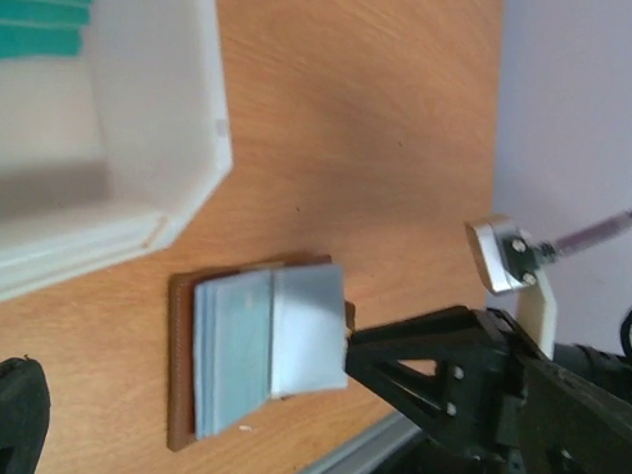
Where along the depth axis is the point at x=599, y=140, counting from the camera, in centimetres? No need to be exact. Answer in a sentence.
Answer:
The z-distance from the camera to the point at x=599, y=140 is 77 cm.
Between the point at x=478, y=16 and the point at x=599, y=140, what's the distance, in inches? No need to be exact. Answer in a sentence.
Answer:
The point at x=478, y=16 and the point at x=599, y=140 sit about 10 in from each other.
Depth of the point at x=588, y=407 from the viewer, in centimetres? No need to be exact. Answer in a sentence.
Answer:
Seen from the camera, the point at x=588, y=407 lies at a depth of 8 cm.
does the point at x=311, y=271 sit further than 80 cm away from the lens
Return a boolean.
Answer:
false
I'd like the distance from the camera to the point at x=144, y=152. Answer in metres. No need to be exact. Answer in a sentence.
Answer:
Looking through the camera, the point at x=144, y=152 is about 0.22 m away.
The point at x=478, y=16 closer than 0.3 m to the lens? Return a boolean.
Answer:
false
